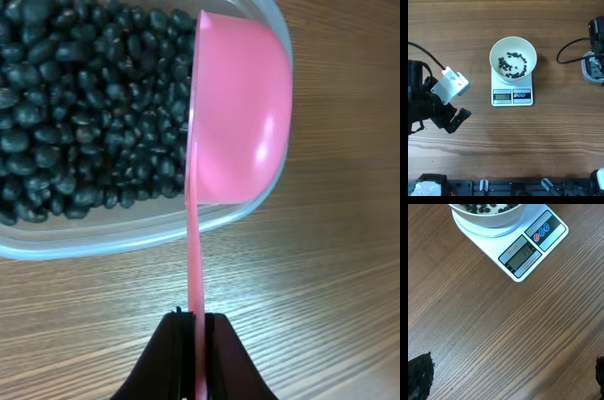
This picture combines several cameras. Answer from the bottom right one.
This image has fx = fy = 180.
The distance from the fingertips to the display seen at (x=519, y=255) is 26.1 centimetres.
